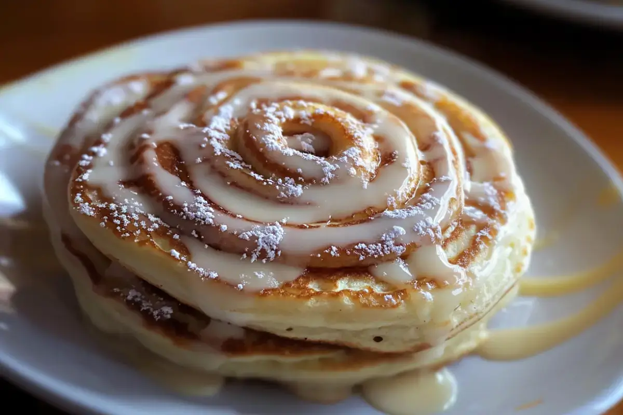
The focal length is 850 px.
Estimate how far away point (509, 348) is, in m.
0.233
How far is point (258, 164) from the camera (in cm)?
22.6
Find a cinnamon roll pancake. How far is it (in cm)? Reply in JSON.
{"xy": [287, 215], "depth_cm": 21.7}
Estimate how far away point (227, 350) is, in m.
0.210
